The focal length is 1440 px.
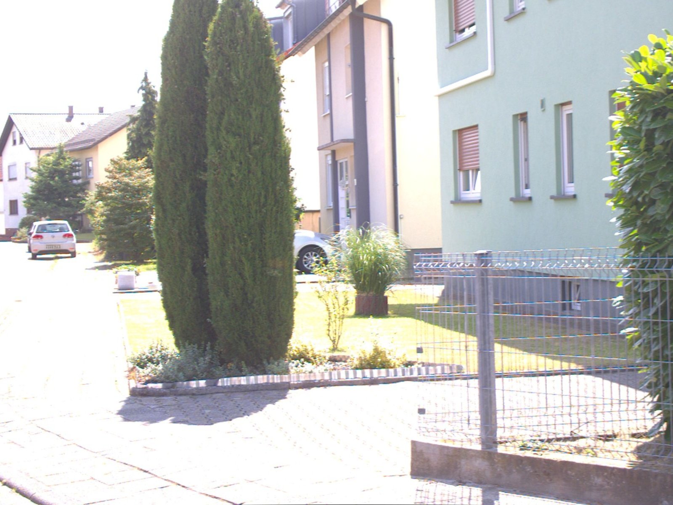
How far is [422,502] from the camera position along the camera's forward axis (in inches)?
303

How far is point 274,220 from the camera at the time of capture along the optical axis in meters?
12.3

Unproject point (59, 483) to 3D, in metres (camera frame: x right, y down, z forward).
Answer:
(-1.68, 1.40, 8.77)

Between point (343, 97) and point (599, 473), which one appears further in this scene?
point (343, 97)

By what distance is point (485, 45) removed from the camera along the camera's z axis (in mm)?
24023

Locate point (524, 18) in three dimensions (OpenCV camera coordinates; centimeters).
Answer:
(284, -350, 2172)

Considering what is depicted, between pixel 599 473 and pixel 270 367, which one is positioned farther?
pixel 270 367

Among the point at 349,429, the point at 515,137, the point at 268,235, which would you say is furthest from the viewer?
the point at 515,137

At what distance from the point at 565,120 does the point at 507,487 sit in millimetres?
12720

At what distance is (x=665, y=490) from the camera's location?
6.97 m

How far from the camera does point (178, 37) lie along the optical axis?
42.8 feet

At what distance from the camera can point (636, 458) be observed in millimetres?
7690

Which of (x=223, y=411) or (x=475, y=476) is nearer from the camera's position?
(x=475, y=476)

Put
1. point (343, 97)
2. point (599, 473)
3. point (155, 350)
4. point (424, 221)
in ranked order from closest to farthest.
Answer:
1. point (599, 473)
2. point (155, 350)
3. point (424, 221)
4. point (343, 97)

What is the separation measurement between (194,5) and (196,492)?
5942 millimetres

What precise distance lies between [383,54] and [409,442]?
85.7 ft

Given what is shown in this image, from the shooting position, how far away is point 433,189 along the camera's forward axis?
33.4 m

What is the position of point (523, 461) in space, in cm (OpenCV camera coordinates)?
(100, 111, 774)

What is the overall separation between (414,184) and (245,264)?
21195mm

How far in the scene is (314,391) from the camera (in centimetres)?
1217

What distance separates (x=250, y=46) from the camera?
12.4 metres

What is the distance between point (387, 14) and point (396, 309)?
15.2 meters

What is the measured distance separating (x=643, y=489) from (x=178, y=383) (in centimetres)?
623
